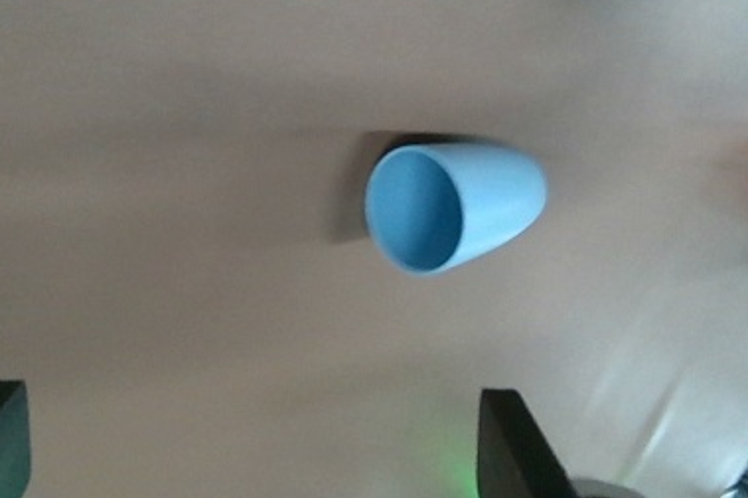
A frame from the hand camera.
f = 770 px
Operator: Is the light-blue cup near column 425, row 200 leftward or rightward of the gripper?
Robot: Right, no doubt.
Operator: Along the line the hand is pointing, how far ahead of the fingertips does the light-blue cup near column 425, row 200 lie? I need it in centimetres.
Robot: Close to 33.1 cm.
